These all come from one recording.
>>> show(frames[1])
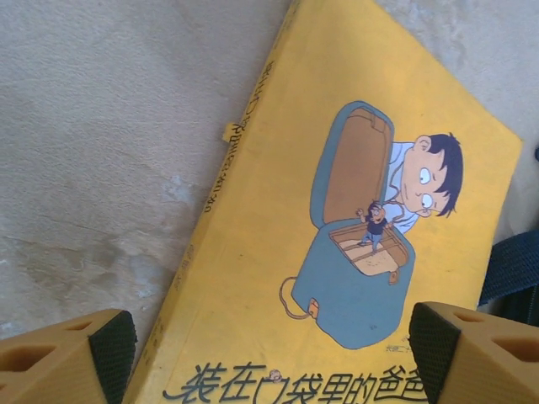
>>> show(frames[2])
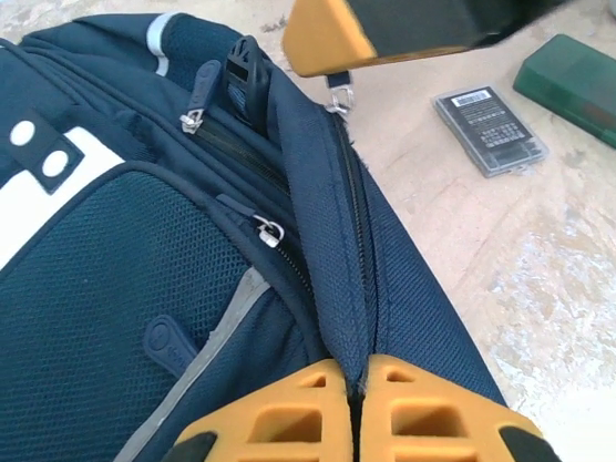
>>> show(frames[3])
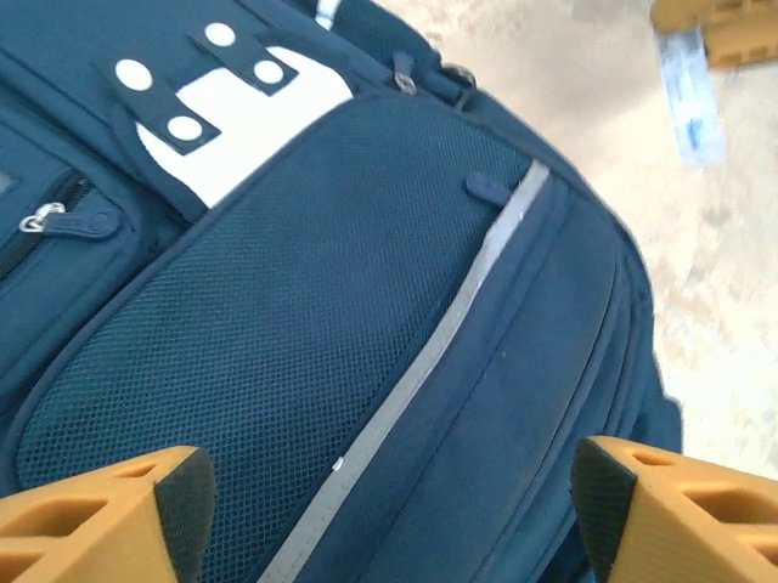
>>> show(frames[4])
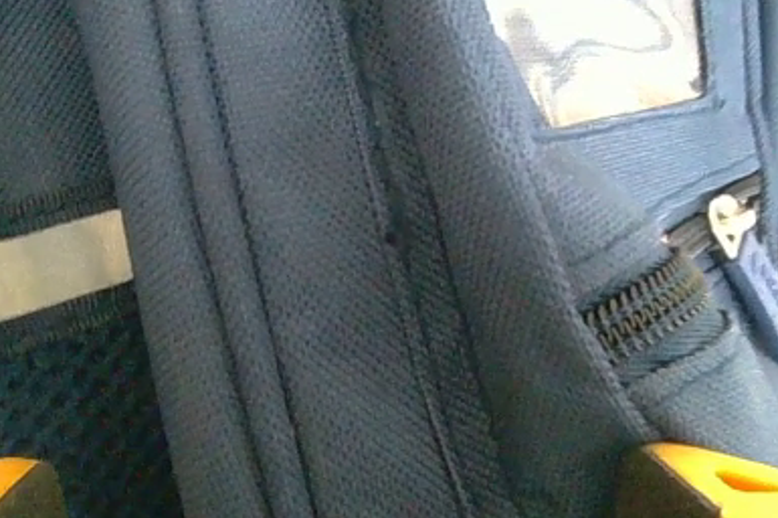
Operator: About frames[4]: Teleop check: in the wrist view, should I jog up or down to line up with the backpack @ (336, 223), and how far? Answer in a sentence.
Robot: Seen from the wrist camera, the backpack @ (336, 223) sits off the gripper axis vertically, at 3 cm up.
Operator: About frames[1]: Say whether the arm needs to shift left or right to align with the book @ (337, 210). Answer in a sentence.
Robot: Compared with the jaws, the book @ (337, 210) is off to the right.
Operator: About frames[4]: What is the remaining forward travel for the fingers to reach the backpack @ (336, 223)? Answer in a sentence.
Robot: Depth-wise, along the approach, the backpack @ (336, 223) lies in front of the fingers by 1 cm.
